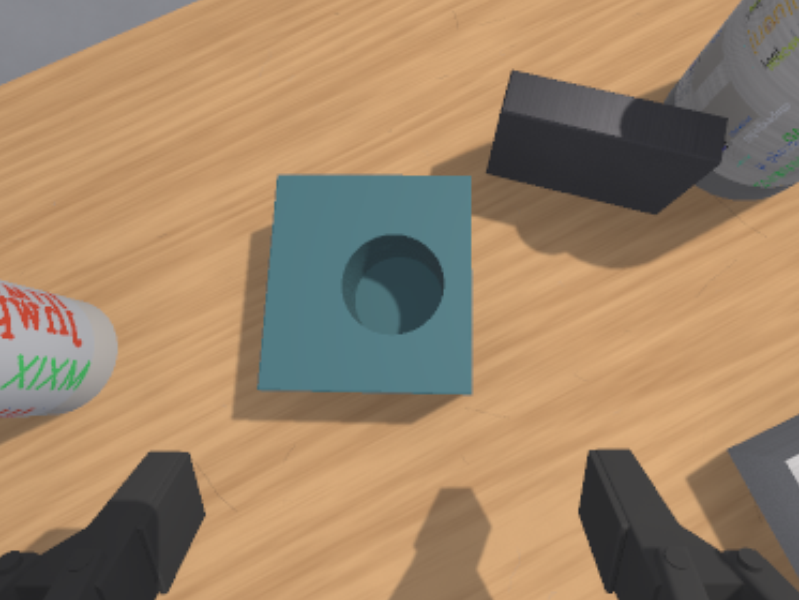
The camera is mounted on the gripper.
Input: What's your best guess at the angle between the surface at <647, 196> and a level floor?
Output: 90 deg
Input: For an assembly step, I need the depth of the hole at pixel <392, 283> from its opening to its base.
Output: 3 cm
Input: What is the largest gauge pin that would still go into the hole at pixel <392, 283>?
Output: 4 cm
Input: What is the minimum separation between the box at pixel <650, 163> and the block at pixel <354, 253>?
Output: 2 cm
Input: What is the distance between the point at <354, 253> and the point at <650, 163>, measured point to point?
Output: 11 cm
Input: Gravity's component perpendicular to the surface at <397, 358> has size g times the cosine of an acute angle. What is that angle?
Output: 0 deg
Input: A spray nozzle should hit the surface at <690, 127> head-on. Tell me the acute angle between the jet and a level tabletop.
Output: 90 deg
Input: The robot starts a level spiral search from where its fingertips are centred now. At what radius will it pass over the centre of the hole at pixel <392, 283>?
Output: 6 cm
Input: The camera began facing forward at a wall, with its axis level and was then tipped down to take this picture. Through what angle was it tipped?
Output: 79 deg
